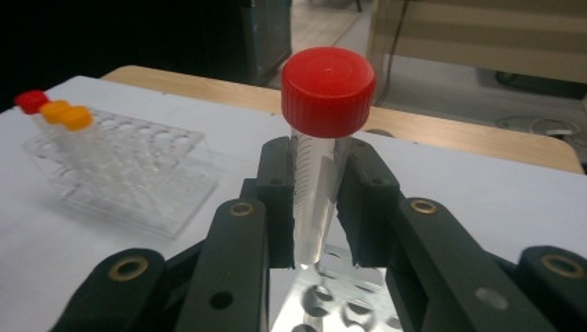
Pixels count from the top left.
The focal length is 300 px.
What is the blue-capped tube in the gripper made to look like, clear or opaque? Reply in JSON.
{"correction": "the cap of the tube in the gripper is red, not blue", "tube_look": "clear"}
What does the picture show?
A dark gripper holds a clear, capped tube over a white-covered table, with more capped tubes in a clear rack to the left.
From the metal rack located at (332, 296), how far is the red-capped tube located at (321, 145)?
About 12.8 cm apart.
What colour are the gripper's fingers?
Dark grey or black
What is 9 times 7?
9 times 7 is 63.
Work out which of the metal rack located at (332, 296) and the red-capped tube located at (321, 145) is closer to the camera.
The red-capped tube is closer.
